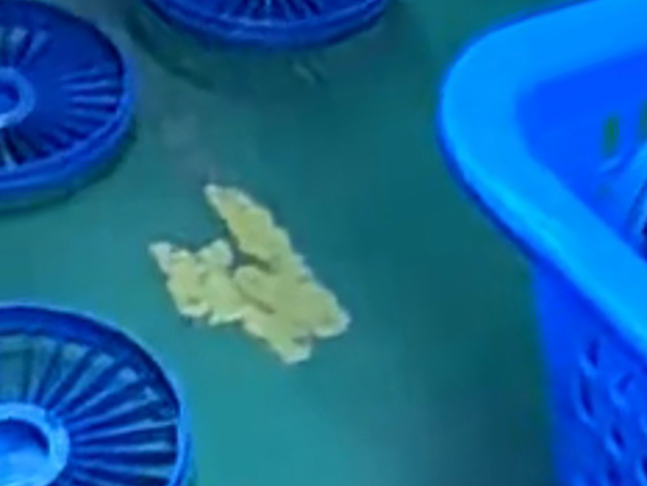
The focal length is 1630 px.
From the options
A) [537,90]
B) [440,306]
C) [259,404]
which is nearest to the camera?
[537,90]

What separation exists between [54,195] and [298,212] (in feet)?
0.255

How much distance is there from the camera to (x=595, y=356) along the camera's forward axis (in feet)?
1.157

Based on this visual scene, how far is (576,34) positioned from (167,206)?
0.157 meters

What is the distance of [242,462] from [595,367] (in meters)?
0.102

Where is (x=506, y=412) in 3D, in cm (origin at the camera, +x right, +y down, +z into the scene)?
(4.8, 4.5, 43.5)

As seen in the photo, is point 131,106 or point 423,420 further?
point 131,106

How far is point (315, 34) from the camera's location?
0.528 metres

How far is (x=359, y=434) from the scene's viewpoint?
1.394 feet

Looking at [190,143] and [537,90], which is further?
[190,143]

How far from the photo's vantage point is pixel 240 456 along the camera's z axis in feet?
1.362

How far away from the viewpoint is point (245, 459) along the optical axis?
16.30 inches

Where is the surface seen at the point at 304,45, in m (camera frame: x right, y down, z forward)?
(-0.006, -0.063, 0.528)

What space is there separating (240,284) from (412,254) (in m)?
0.064

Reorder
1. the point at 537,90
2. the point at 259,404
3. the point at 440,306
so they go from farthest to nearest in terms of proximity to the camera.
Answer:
the point at 440,306 → the point at 259,404 → the point at 537,90

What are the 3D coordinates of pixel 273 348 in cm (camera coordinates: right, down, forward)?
(-1.4, 2.9, 44.4)

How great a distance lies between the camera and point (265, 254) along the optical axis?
47.1 centimetres

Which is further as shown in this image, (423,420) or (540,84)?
(423,420)

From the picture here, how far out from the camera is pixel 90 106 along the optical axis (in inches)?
19.43

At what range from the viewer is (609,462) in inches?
14.86

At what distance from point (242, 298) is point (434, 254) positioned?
6.8 cm

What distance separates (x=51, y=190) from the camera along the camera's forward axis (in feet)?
1.569

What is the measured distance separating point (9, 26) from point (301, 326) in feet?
0.515
